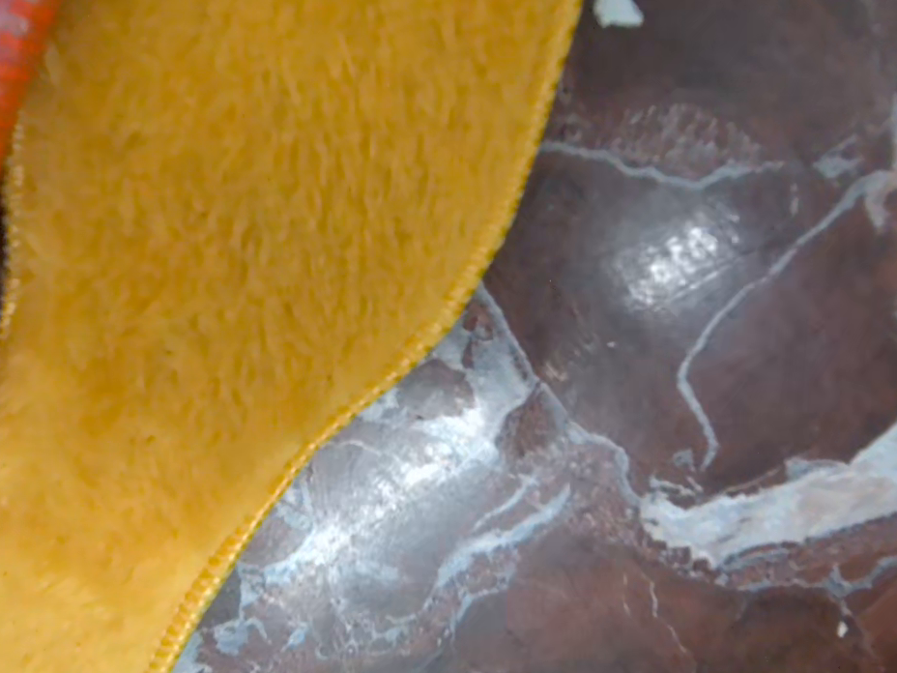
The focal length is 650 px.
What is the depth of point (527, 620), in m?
0.143
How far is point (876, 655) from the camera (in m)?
0.142
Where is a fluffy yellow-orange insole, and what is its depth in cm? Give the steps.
Pixel: (287, 106)
Endpoints: (9, 172), (457, 310)
Apparent size = sqrt((457 - 9)**2 + (310 - 172)**2) = 469 px
Physical size ~ 7.5 cm
Distance = focal length * physical size / apparent size = 650 * 7.5 / 469 = 10.4 cm
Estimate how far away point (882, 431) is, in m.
0.122
